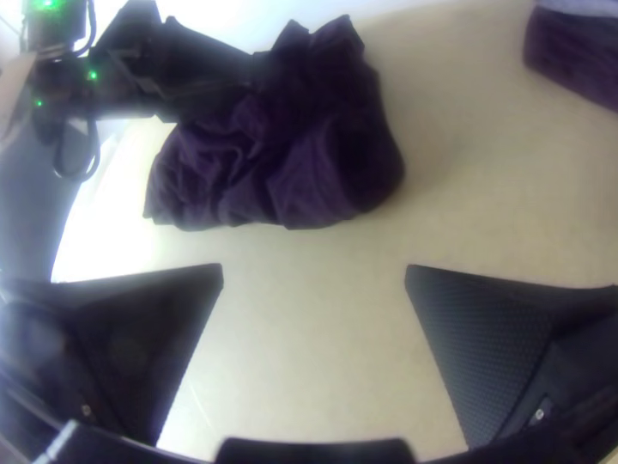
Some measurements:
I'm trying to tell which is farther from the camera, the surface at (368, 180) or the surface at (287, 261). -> surface at (287, 261)
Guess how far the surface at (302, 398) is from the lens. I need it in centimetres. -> 20.6
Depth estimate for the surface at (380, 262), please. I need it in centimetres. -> 21.5
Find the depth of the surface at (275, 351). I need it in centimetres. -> 23.3
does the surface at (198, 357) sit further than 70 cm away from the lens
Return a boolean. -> False
